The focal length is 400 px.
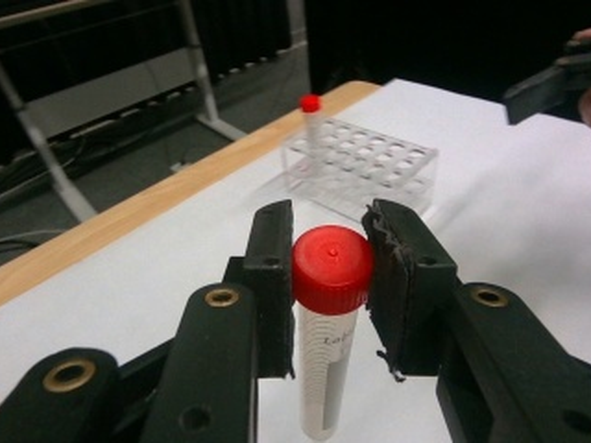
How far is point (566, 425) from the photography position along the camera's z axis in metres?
0.046

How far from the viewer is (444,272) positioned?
0.241 ft

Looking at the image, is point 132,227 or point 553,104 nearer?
point 553,104

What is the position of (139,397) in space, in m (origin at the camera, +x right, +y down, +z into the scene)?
(-0.025, 0.029, 0.064)

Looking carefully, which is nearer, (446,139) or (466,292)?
(466,292)

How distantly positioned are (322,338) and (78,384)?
0.063 metres

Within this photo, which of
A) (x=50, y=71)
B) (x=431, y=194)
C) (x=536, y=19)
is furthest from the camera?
(x=50, y=71)

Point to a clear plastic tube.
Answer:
(325, 347)

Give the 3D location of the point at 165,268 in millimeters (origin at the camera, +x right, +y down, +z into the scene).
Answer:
(-138, 50, 424)

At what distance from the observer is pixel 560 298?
1.141 feet

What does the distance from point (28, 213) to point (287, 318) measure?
189.0cm

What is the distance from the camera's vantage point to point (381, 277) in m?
0.089

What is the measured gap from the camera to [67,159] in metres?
1.837

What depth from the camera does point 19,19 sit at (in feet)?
4.160

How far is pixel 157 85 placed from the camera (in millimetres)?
1782

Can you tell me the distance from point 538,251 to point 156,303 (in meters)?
0.376

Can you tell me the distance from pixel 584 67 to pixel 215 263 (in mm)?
349

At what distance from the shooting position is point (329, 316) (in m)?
0.097
